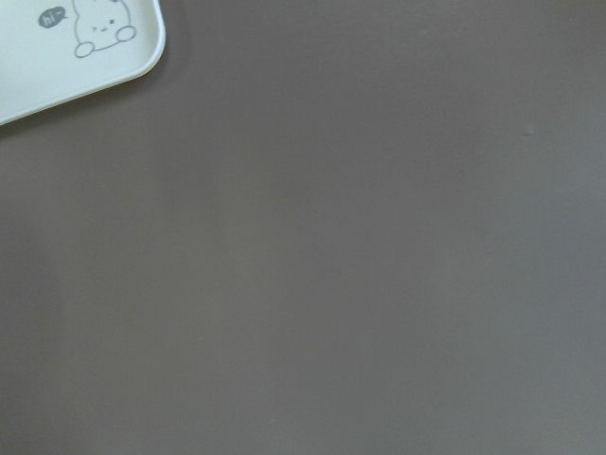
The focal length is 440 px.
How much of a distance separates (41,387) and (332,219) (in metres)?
0.31

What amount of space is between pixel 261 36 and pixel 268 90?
43 mm

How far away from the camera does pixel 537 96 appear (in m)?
0.30

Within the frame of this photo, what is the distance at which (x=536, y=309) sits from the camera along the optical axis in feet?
1.00

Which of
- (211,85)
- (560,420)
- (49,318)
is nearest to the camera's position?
(560,420)

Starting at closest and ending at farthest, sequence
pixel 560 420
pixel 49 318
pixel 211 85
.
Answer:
pixel 560 420 < pixel 211 85 < pixel 49 318

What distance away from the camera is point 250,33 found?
34.5 centimetres

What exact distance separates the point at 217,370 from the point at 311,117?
216mm

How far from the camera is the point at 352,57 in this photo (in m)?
0.33

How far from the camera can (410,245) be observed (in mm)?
322

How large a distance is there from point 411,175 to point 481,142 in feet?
0.17

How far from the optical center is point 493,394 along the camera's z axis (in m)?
0.31

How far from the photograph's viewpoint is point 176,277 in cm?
36.3

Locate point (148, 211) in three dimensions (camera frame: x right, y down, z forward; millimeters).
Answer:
(-131, -12, 367)

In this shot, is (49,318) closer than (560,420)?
No

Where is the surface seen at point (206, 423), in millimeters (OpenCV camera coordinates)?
(-80, 162, 361)

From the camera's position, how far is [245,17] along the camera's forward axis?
34.5cm

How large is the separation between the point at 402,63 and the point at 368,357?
0.22 metres

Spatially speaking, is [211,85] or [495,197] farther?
[211,85]

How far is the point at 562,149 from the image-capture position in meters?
0.30

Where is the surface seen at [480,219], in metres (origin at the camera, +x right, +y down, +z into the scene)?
(0.125, -0.005, 0.312)

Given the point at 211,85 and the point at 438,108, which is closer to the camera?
the point at 438,108

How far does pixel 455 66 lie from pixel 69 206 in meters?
0.34
